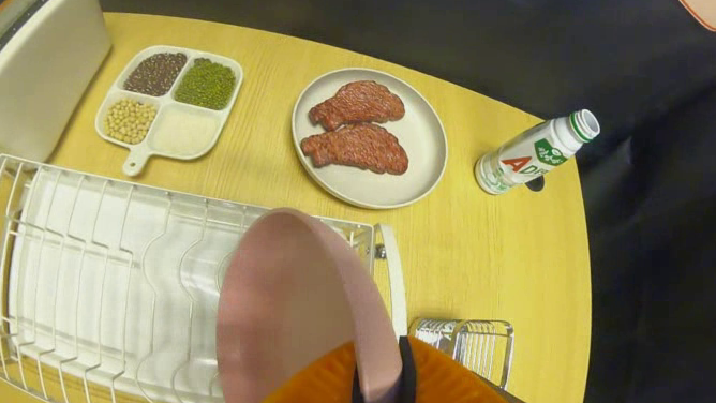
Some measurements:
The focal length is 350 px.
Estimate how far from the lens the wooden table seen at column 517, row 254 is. Depth: 18.1 in.
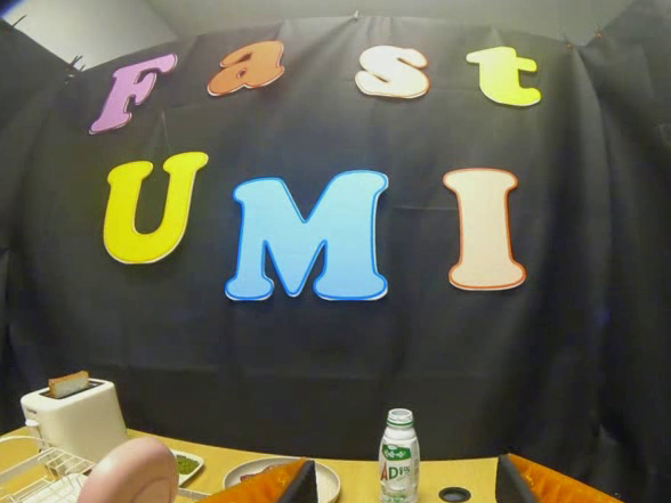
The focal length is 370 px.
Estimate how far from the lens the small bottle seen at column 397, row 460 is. Depth: 16.8 in.
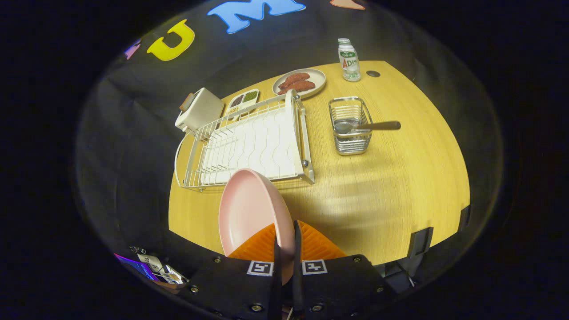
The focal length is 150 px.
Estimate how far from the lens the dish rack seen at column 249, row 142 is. Depth: 16.5 in.
